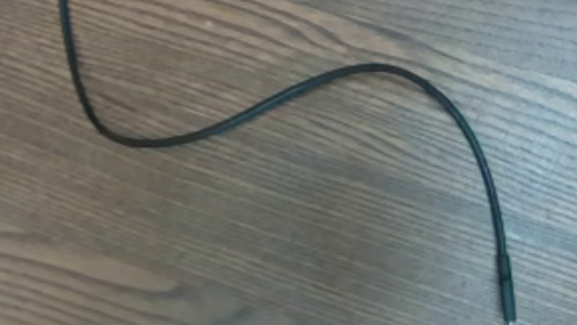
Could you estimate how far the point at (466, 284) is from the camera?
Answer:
Roughly 13.1 inches.
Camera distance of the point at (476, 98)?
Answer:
Roughly 13.1 inches.
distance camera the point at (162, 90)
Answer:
Roughly 14.4 inches.
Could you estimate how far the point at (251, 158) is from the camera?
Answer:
Roughly 14.0 inches.
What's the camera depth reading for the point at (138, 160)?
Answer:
Roughly 14.4 inches.
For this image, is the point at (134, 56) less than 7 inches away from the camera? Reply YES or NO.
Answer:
NO.
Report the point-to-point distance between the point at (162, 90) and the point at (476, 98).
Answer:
Roughly 6.6 inches.
